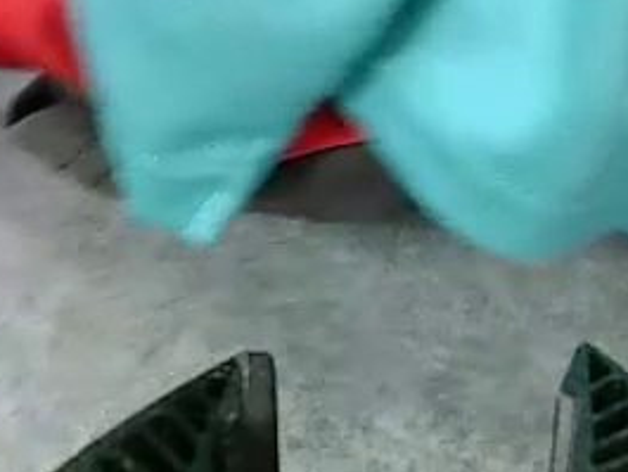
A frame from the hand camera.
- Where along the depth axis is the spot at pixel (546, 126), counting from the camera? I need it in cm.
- 15.8 centimetres
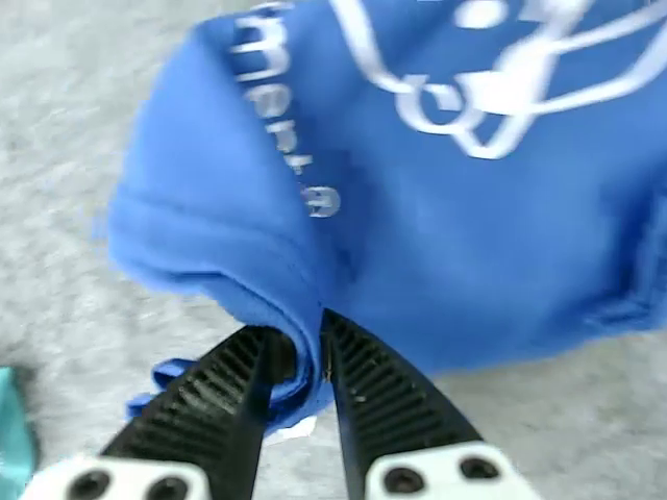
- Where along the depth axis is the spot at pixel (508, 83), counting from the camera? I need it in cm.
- 15.0 centimetres
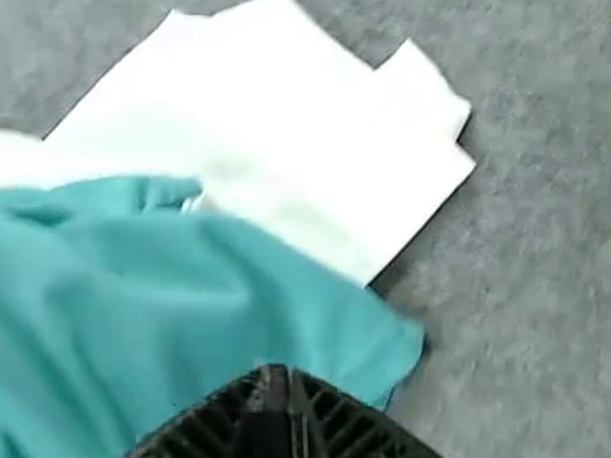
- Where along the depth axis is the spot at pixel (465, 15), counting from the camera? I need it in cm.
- 30.3 centimetres
